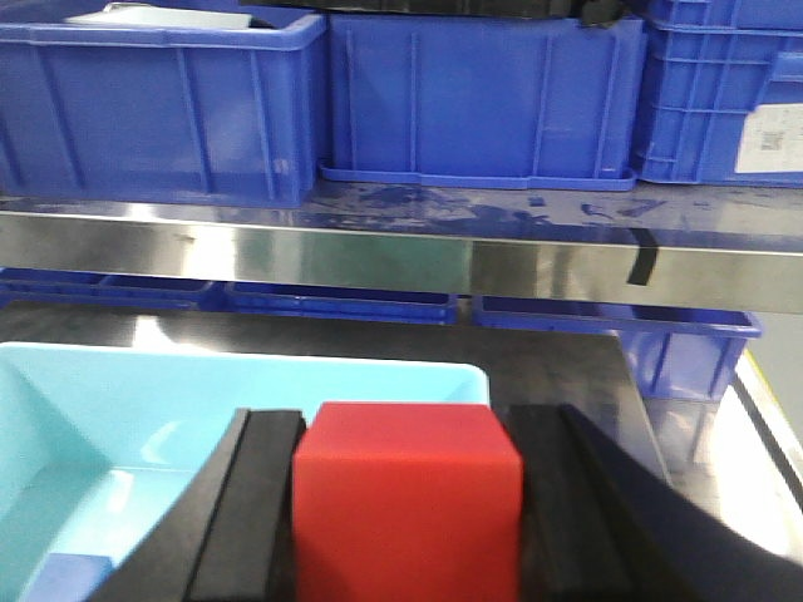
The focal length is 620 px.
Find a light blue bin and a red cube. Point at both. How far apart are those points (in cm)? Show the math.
Light blue bin: pixel (152, 415), depth ~ 42.6 cm
Red cube: pixel (408, 496), depth ~ 9.2 cm
Gap in the image plane ~ 18.0 cm
Depth gap = 42.6 - 9.2 = 33.4 cm
Total distance = sqrt(gap in the image plane**2 + depth gap**2) = sqrt(18.0**2 + 33.4**2) = 37.9 cm
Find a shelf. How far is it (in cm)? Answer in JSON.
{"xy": [402, 257], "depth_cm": 56.0}
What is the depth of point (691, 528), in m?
0.075
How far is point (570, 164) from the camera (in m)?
0.697
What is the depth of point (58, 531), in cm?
40.6
